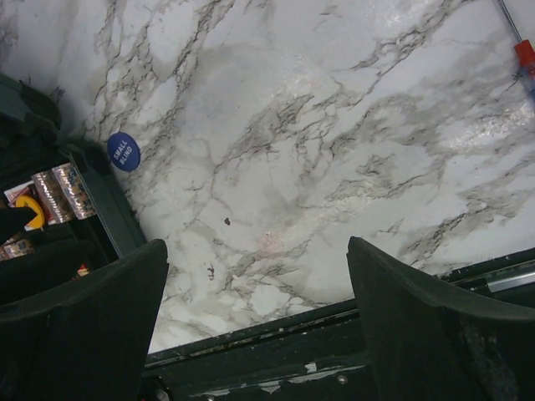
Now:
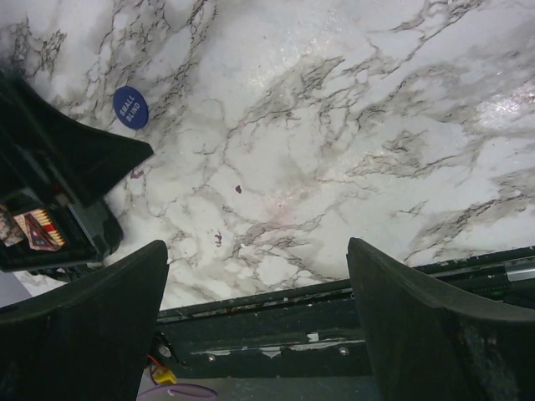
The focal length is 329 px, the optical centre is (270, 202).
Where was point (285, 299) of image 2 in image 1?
[280, 329]
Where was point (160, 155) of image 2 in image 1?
[153, 194]
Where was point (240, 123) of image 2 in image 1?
[225, 159]
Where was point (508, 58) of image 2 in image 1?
[455, 86]
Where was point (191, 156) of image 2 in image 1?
[181, 193]
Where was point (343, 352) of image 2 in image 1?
[341, 380]
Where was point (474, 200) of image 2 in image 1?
[446, 215]
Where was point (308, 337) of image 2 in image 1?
[306, 367]
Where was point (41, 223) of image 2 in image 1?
hidden
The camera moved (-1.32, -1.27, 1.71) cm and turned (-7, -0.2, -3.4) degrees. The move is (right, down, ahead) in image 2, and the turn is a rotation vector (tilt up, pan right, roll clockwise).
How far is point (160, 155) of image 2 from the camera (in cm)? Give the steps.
In image 1: (153, 194)
Lens distortion: small
Without the rotation = (153, 194) rotated by (7, 0.2, 3.4) degrees = (155, 147)
Parallax in y = 147 - 155 = -8 px, too small to triangulate
Depth ≈ 38.6 cm
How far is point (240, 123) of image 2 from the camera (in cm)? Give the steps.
In image 1: (225, 159)
Lens distortion: small
Without the rotation = (225, 159) rotated by (7, 0.2, 3.4) degrees = (229, 115)
Parallax in x = 229 - 240 = -11 px
Pixels from centre = 229 - 270 = -41 px
Depth = (focal length · move right - pixels from centre · move ahead) / parallax = (329 · (-1.32) - (-41) · 1.71) / (-11) = (-434.28 - (-70.11)) / (-11) = -364.17 / (-11) = 33.1 cm
